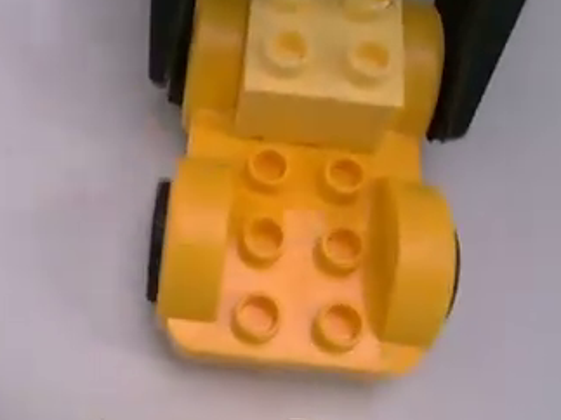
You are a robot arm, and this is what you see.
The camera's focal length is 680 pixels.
Is the surface at (379, 221) less than 60 millimeters from the camera? Return a boolean.
Answer:
False
Based on this photo, what's the distance between the surface at (217, 132) and the surface at (355, 7)? Report lengths in mm.
Answer:
38
Along the viewing direction, how far away is the surface at (355, 7)? Report lengths in mm.
Answer:
140
Give me the range from the camera to the surface at (523, 380). Report lengths in mm.
Answer:
161
What's the distance between the surface at (207, 99) and the surface at (551, 169)? Report lengths in mm.
Answer:
94
Which is farther from the spot the photo was taken from, the surface at (551, 169) or the surface at (217, 132)?
Answer:
surface at (551, 169)
what depth is the surface at (207, 99) at
Report lengths in mm.
Answer:
148
What's the distance from my viewpoint to the surface at (422, 334)? Report lengths in mm.
Answer:
137
